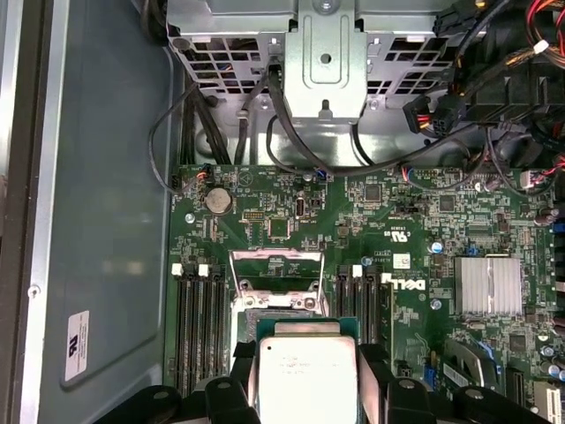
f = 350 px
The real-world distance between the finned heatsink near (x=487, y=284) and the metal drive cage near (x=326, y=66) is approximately 195 millimeters.
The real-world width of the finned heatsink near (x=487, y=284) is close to 46 millimeters.
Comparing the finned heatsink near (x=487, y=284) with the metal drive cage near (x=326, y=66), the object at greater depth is the finned heatsink.
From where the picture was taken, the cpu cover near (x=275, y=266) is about 276 millimeters away.
